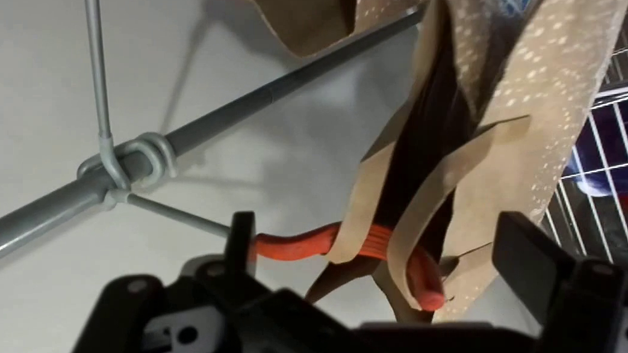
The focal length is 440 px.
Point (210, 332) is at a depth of 11 cm.
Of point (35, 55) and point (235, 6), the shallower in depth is point (35, 55).
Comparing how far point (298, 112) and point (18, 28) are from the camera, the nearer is point (18, 28).
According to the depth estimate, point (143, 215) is 59 cm from the camera.
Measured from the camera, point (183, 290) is 11 cm away.
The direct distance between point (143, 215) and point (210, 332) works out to 51 cm.
